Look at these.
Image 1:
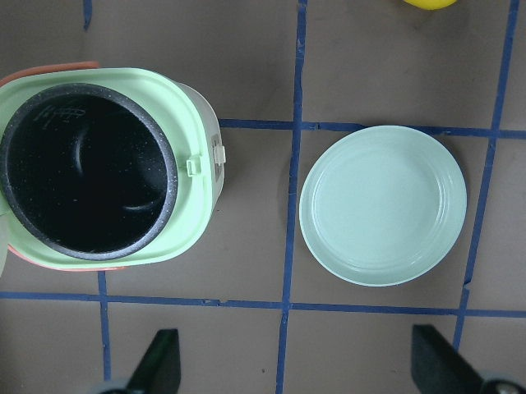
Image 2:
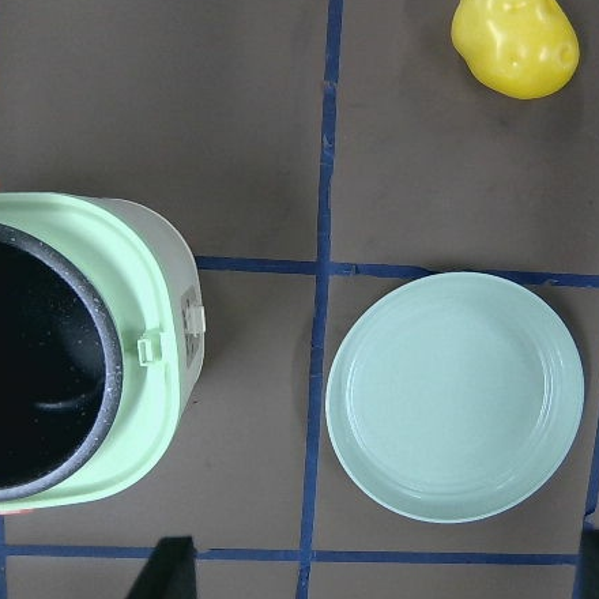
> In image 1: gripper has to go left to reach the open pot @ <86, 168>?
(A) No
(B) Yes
B
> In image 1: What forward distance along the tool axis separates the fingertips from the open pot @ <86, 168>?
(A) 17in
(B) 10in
B
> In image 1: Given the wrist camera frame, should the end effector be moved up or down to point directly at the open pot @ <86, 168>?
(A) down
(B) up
B
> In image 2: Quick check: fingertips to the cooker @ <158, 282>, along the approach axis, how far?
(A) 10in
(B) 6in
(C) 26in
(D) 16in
B
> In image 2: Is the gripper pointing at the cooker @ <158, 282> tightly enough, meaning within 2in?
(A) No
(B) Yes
A
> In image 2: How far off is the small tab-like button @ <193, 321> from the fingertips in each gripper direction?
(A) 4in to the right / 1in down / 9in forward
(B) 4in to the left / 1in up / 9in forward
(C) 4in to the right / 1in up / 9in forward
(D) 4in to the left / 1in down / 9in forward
B
